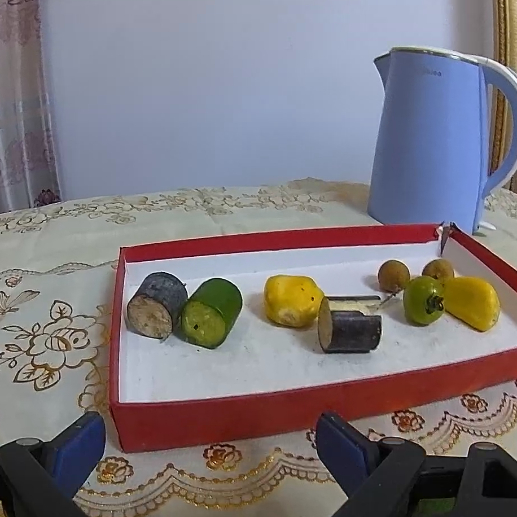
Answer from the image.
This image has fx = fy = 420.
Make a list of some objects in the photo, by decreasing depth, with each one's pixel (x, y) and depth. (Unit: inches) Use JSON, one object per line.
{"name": "small brown ball", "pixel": [393, 275], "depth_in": 12.4}
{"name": "small brown ball", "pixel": [440, 268], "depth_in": 12.2}
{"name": "yellow bell pepper", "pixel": [290, 301], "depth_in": 11.0}
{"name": "green round fruit", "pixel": [423, 298], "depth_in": 10.8}
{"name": "yellow bell pepper", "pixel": [474, 301], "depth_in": 10.8}
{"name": "dark cylindrical piece", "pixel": [154, 310], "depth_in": 10.5}
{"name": "green cucumber piece", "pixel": [213, 310], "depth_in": 10.1}
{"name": "dark cylindrical piece", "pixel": [346, 324], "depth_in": 9.6}

